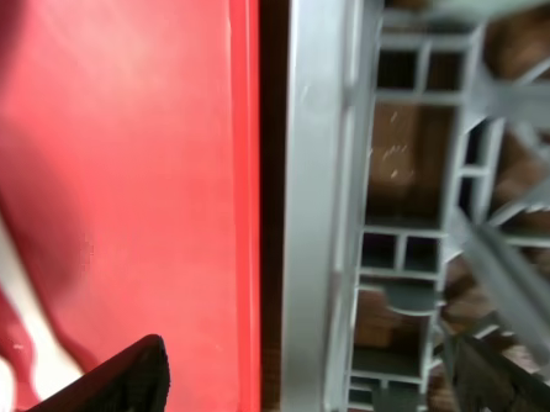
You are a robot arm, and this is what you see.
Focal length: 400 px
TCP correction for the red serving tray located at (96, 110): 3.8in to the left, 1.4in up.
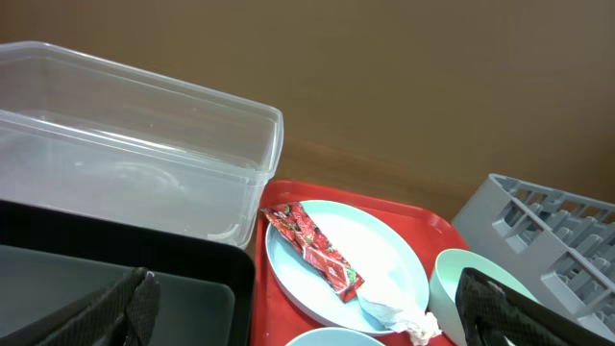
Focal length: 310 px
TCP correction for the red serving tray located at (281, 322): 0.9in to the left, 6.5in down.
